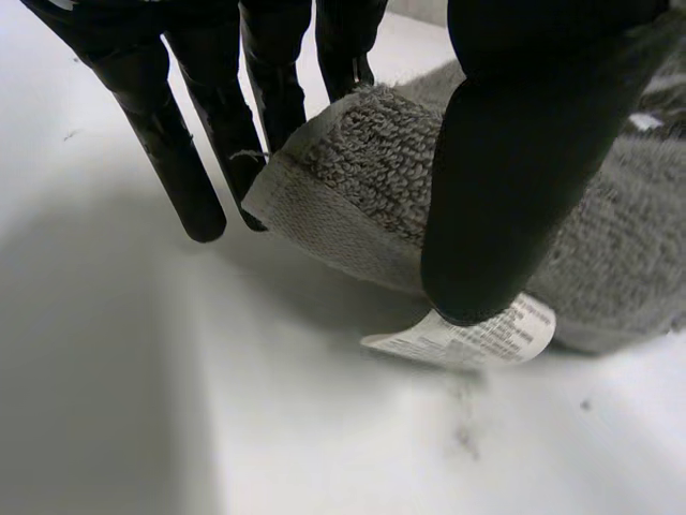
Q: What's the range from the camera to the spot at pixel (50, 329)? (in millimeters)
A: 115 mm
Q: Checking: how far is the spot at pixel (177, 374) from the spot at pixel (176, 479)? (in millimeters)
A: 27 mm
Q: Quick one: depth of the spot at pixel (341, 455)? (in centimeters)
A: 11.5 cm
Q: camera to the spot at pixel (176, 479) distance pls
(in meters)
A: 0.100 m
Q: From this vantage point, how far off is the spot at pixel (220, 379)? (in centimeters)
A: 11.8 cm
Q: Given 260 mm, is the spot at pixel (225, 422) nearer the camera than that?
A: Yes
